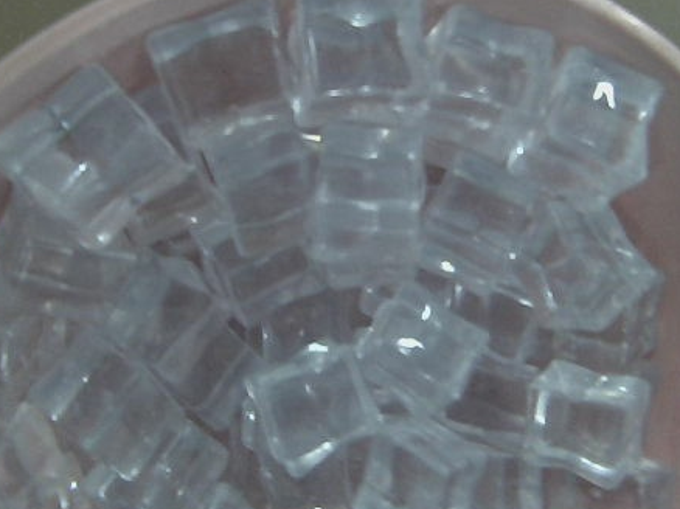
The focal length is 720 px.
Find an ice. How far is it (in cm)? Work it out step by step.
Pixel: (356, 39)
Edges: (293, 58), (424, 53)
Span in the image = sqrt((424 - 293)**2 + (58 - 53)**2) = 131 px
True span ~ 2.6 cm
Depth = focal length * true span / span in the image = 720 * 2.6 / 131 = 14.3 cm
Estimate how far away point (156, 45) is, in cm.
12.9
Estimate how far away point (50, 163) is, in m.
0.126
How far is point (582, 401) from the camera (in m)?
0.180
